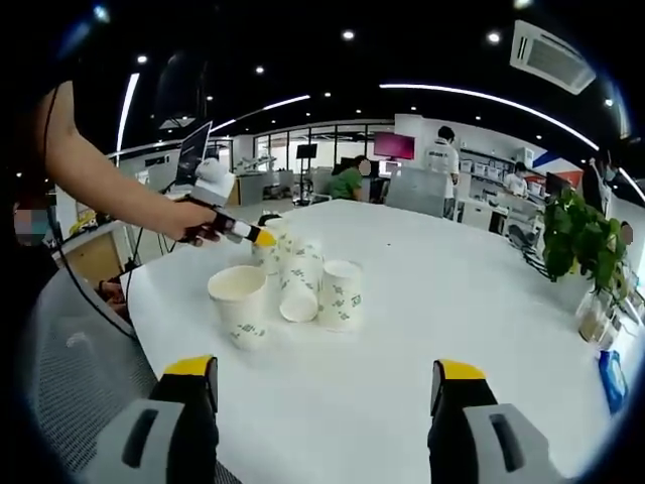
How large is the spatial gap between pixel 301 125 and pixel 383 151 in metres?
3.393

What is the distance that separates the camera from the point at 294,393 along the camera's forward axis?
7.66 inches

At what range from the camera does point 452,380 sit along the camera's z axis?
0.072 m

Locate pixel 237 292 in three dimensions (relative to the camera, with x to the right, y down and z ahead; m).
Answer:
(-0.109, 0.043, 0.251)

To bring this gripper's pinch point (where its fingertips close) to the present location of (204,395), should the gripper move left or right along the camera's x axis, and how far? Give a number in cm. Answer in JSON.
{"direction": "left", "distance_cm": 6.1}

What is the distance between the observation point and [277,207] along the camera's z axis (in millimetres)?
4522

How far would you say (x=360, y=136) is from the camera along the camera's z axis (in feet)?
15.821

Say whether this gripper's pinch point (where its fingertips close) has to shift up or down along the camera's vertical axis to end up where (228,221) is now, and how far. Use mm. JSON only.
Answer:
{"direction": "up", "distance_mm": 118}

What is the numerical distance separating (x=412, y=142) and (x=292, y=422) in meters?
3.307

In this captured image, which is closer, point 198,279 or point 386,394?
point 386,394

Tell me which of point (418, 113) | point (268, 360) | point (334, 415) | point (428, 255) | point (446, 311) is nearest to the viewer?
point (334, 415)

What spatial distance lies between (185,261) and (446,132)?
104.66 inches

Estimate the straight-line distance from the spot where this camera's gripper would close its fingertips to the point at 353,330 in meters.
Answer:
0.172

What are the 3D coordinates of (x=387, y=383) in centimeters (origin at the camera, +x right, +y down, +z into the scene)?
(7.4, 14.3, 20.6)

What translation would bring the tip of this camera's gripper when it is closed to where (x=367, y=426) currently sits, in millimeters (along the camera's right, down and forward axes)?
(32, 109, 31)

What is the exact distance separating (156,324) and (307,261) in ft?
0.939

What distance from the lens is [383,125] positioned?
4562 millimetres

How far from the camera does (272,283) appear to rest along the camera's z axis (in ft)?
1.302

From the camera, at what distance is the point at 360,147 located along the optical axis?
192.92 inches

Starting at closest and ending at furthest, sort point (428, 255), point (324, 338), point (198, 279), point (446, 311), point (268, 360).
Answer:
point (268, 360), point (324, 338), point (446, 311), point (198, 279), point (428, 255)

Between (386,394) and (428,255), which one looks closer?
(386,394)

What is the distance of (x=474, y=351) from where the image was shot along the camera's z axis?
9.10 inches

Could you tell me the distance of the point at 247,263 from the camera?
469 millimetres

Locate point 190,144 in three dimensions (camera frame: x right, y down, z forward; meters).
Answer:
(-0.539, -0.467, 0.648)

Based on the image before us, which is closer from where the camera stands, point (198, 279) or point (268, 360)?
point (268, 360)

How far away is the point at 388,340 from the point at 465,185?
3021 millimetres

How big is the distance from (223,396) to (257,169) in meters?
5.466
